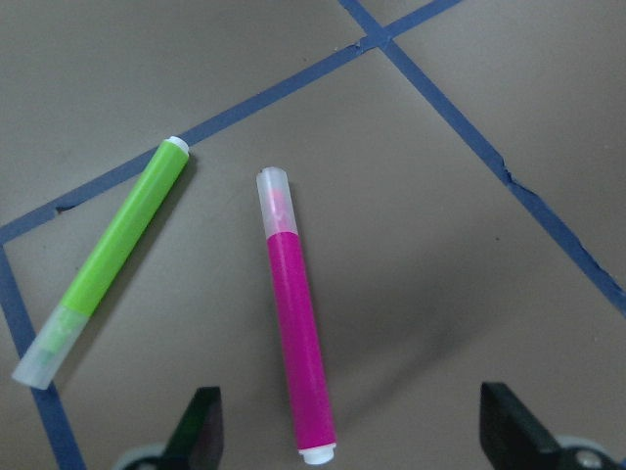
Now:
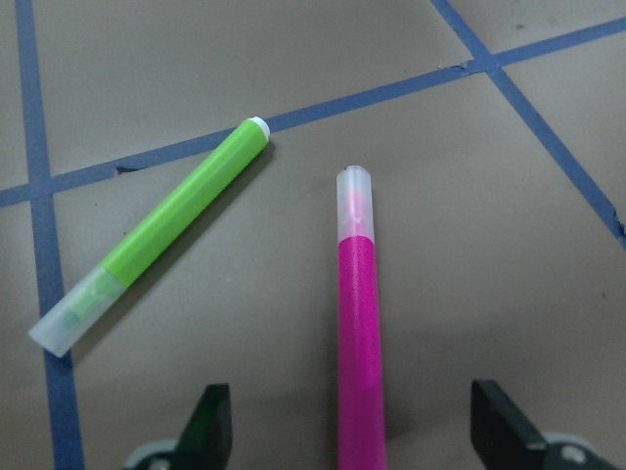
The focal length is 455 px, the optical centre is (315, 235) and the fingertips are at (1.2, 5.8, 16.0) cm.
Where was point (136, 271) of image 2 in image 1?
[93, 302]
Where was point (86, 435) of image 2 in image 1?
[83, 447]
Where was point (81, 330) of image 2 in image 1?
[58, 363]
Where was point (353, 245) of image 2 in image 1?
[278, 241]
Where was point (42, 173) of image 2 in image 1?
out of view
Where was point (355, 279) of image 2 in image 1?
[285, 274]
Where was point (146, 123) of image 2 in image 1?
[73, 159]
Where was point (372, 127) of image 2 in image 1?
[281, 122]
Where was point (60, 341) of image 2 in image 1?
[41, 376]
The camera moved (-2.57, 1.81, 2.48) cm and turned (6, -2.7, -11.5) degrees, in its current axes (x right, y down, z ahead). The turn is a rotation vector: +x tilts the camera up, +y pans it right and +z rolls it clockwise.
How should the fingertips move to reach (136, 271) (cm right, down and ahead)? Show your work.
In image 1: (93, 302)
Lens distortion: small
Without the rotation = (93, 302) rotated by (-6, 2.7, 11.5) degrees = (102, 306)
Shift in y = 306 − 271 = 35 px
Pixels from centre = 306 − 235 = 71 px
Depth = (focal length × move down − pixels from centre × move ahead) / shift = (455 × 1.81 − 71 × 2.48) / 35 = (823.55 − 176.08) / 35 = 647.47 / 35 = 18.5 cm
Right of the camera = (x − centre x) × depth / focal length = (136 − 315) × 18.5 / 455 = -7.3 cm
Down from the camera = (y − centre y) × depth / focal length = (271 − 235) × 18.5 / 455 = 1.5 cm
From the fingertips = (right, down, depth) − fingertips = (-7.3, 1.5, 18.5) − (1.2, 5.8, 16.0) = (-8.5, -4.3, 2.5) cm
Would closing now pinch that exact spot? no
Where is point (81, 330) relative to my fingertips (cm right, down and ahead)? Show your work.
In image 1: (58, 363)
Lens distortion: small
Without the rotation = (58, 363) rotated by (-6, 2.7, 11.5) degrees = (54, 359)
Shift in y = 359 − 330 = 29 px
Pixels from centre = 359 − 235 = 124 px
Depth = (focal length × move down − pixels from centre × move ahead) / shift = (455 × 1.81 − 124 × 2.48) / 29 = (823.55 − 307.52) / 29 = 516.03 / 29 = 17.8 cm
Right of the camera = (x − centre x) × depth / focal length = (81 − 315) × 17.8 / 455 = -9.2 cm
Down from the camera = (y − centre y) × depth / focal length = (330 − 235) × 17.8 / 455 = 3.7 cm
From the fingertips = (right, down, depth) − fingertips = (-9.2, 3.7, 17.8) − (1.2, 5.8, 16.0) = (-10.4, -2.1, 1.8) cm
Would closing now pinch that exact spot? no
